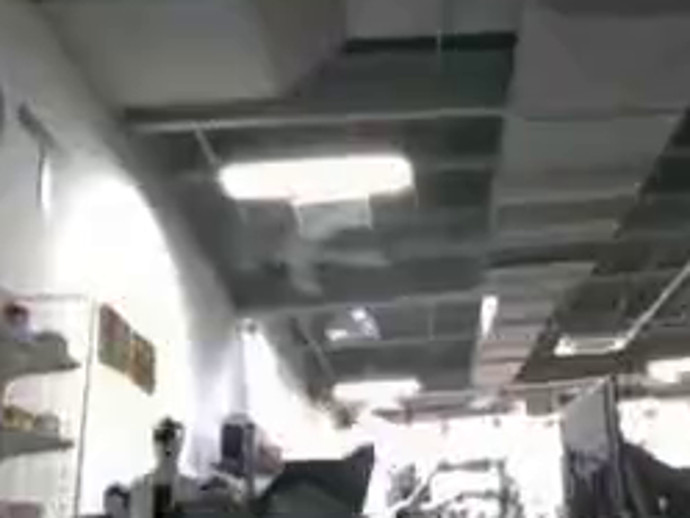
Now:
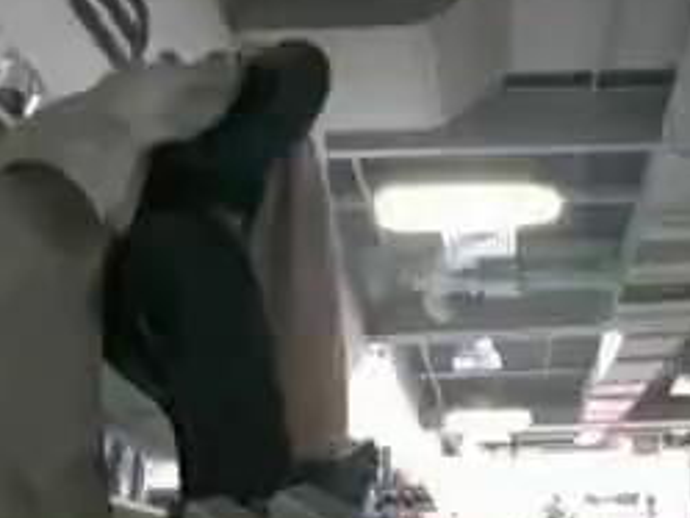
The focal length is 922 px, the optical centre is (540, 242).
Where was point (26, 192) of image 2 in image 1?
moved
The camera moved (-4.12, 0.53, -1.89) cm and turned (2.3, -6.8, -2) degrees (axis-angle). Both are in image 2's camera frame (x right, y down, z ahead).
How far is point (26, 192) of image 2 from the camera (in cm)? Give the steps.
In image 1: it moved, so can't triangulate
Depth by eye ~ 30.2 cm
